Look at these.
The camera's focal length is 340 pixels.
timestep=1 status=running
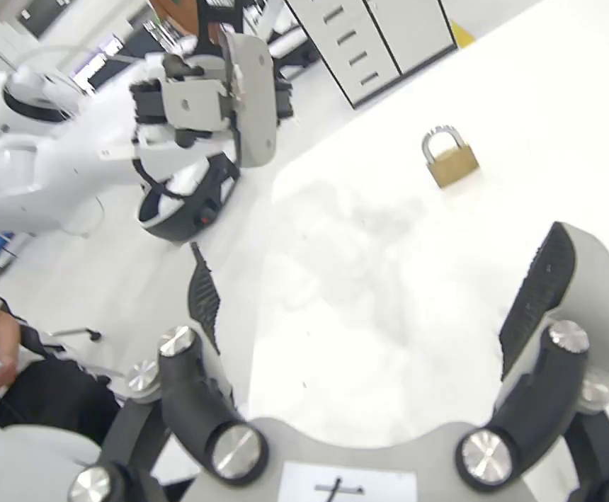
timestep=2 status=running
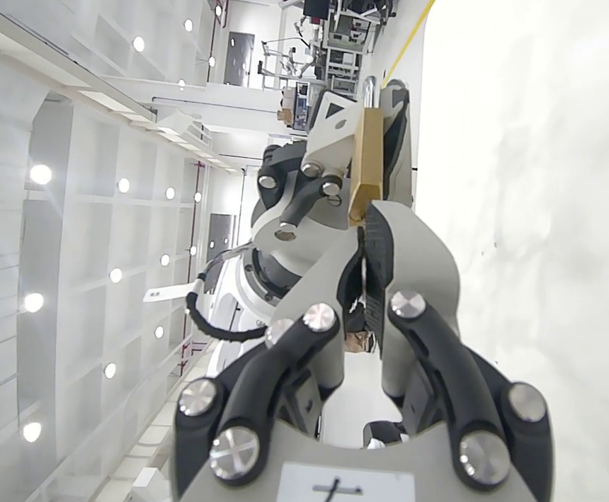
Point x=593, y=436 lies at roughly 8 in from the camera.
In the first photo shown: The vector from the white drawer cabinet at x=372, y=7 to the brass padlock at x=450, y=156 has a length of 72 in.
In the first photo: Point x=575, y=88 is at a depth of 11 in.
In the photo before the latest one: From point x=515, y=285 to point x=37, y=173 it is 20 in.
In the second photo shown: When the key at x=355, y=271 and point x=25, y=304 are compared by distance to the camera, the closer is the key at x=355, y=271.
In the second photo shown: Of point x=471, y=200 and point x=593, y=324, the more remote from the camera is point x=471, y=200.
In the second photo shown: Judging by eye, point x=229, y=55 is 259 in from the camera.
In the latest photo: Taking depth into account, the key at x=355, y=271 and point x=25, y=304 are 212 in apart.
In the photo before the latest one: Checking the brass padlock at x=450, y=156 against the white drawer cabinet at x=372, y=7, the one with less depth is the brass padlock.
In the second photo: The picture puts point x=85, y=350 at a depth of 207 in.
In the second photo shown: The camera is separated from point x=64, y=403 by 193 in.
